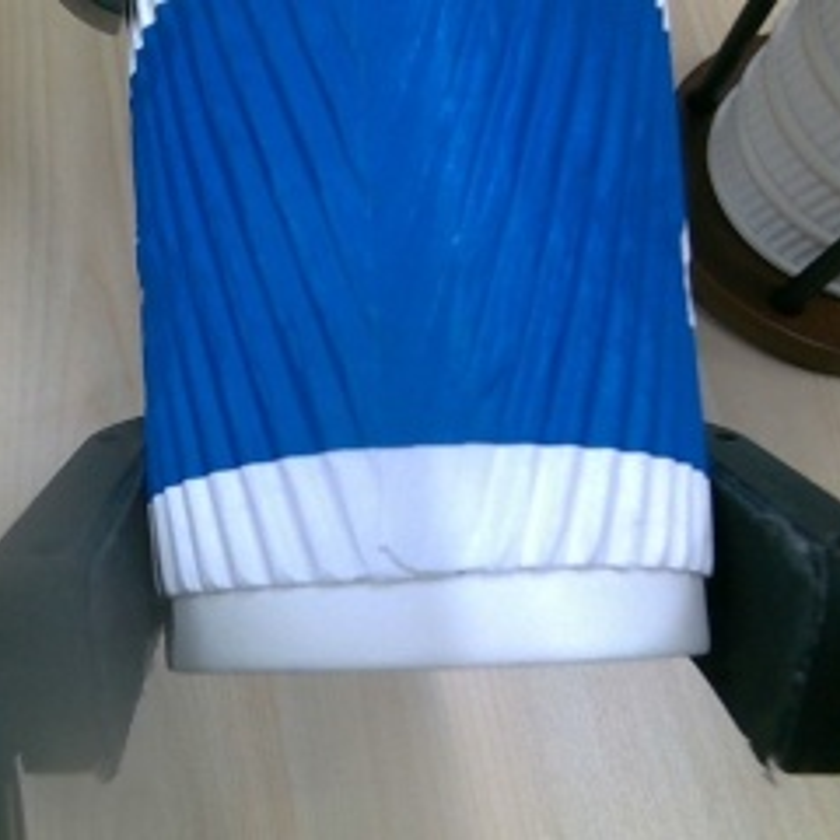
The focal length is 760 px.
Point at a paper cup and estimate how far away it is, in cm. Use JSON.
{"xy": [428, 484], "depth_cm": 6.0}
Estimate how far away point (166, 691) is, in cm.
17.8
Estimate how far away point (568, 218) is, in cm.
6.3
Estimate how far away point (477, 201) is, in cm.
6.0
